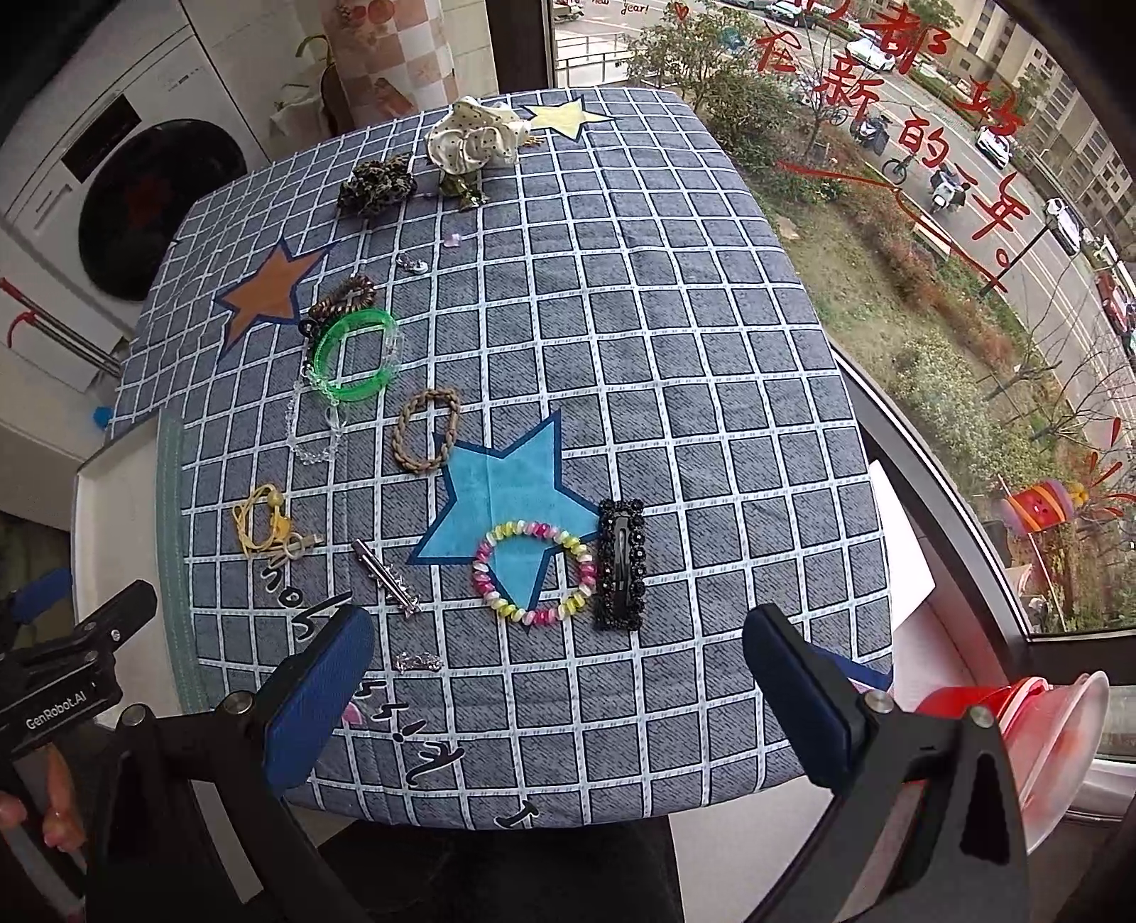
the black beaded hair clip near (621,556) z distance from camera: 262 mm
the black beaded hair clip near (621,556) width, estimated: 28 mm
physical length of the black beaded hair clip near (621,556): 79 mm
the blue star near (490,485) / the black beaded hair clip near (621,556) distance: 95 mm
